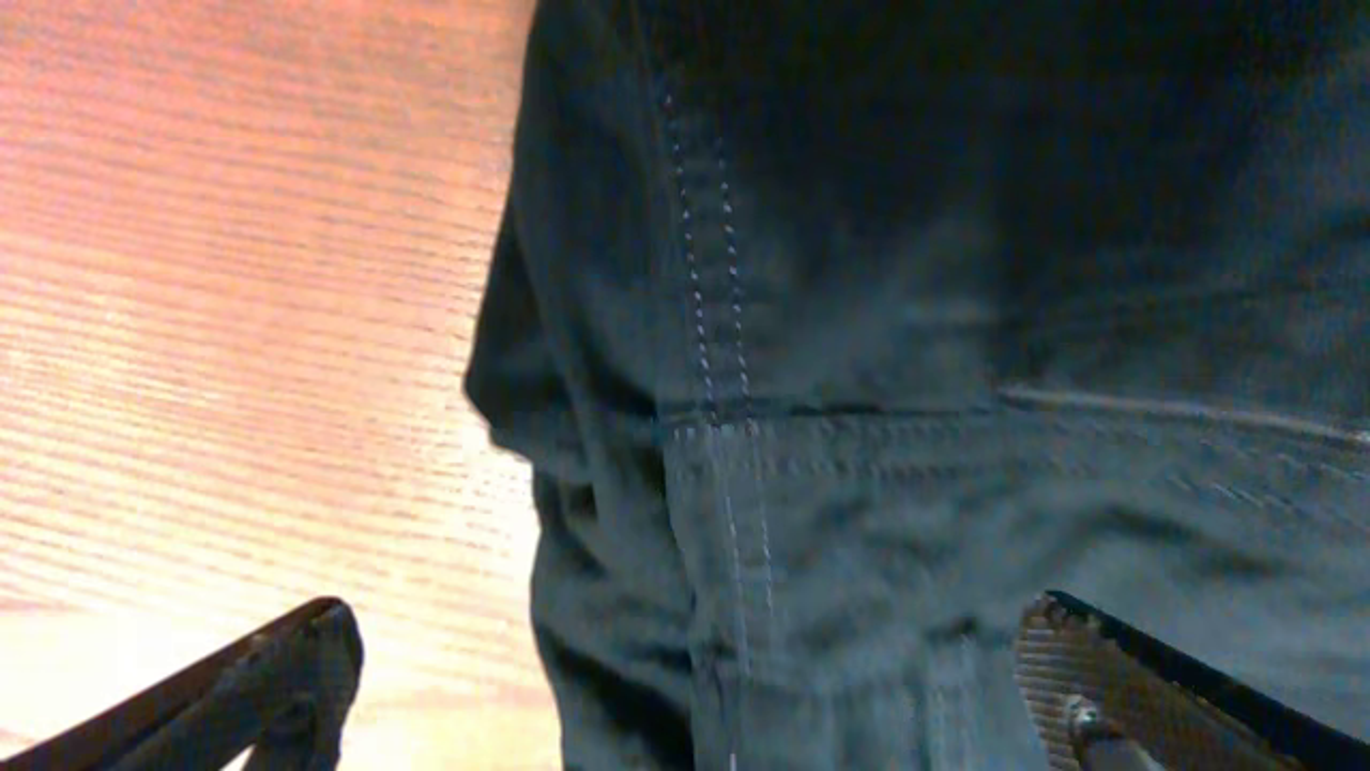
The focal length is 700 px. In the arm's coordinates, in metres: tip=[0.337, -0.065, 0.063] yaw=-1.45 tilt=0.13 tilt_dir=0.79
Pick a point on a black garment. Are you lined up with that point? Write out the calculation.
Black garment: at (921, 363)
Spot straight below the gripper: (706, 450)
Gap right in the image ≈ 0.044 m
Gap up in the image ≈ 0.020 m
Image right, in the arm's axes = (cos(yaw), sin(yaw)) = (cos(-1.45), sin(-1.45)) = (0.121, -0.993)
Image up, in the arm's axes = (-sin(yaw), cos(yaw)) = (0.993, 0.121)
Move = gap right × image right + gap up × image up = 0.044 × (0.121, -0.993) + 0.020 × (0.993, 0.121) = (0.025, -0.041) m
Goal = tip + move = (0.337, -0.065) + (0.025, -0.041) = (0.362, -0.106) m
Length of the move = √(0.025² + (-0.041)²) = 0.048 m
Lined up (within 0.02 m)? 0.048 ≥ 0.02, so no
